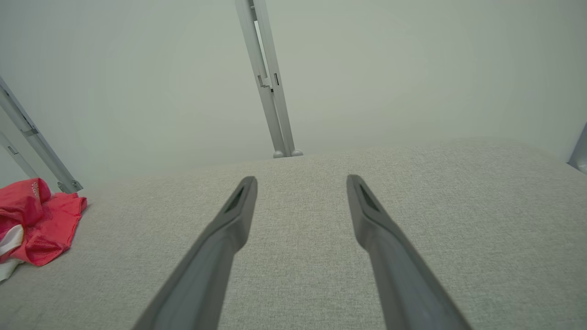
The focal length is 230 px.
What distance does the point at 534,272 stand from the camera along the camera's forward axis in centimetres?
19.3

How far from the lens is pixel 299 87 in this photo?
26.58 inches

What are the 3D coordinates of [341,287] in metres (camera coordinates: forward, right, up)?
(0.217, 0.046, -0.119)

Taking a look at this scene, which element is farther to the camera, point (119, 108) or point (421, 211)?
point (119, 108)

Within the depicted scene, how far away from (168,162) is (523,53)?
116.5 centimetres

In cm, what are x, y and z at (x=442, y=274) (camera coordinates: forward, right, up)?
(20.9, 13.9, -10.3)

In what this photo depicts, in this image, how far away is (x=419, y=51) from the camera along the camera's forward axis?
58.6 cm

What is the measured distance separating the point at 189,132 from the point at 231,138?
0.155m

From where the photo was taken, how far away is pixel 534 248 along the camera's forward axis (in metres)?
0.211

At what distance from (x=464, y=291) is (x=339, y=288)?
108 mm

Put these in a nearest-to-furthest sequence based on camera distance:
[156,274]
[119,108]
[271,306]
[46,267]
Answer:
1. [271,306]
2. [156,274]
3. [46,267]
4. [119,108]

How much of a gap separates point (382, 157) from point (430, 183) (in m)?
0.099

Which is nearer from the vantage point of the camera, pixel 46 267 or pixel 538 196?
pixel 538 196

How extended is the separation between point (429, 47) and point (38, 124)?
1435mm

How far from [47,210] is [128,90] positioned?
1.633 ft

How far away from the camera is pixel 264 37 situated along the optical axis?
0.621m

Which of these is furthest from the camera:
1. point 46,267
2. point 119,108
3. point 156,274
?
point 119,108

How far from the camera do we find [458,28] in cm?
54.9

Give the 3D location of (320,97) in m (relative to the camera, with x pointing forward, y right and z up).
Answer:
(0.682, 0.082, 0.202)

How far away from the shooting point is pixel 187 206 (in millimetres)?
379

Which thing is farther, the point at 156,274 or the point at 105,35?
the point at 105,35

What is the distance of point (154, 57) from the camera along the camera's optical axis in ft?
2.276

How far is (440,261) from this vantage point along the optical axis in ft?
0.720
